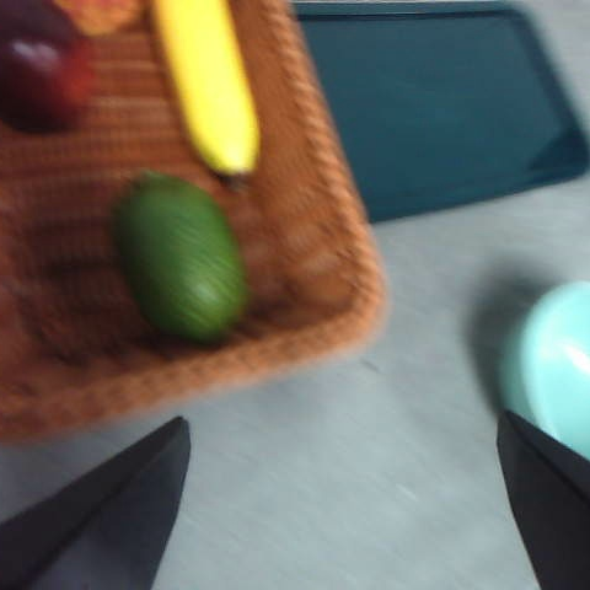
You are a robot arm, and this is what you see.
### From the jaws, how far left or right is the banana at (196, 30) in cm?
left by 8.2 cm

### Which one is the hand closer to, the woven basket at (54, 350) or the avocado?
the avocado

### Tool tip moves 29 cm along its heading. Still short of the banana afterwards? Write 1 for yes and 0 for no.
0

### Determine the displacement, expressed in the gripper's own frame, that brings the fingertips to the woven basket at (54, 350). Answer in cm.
left by 14.3 cm / down by 5.0 cm / forward by 14.1 cm

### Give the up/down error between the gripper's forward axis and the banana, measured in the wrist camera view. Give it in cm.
up by 10.0 cm

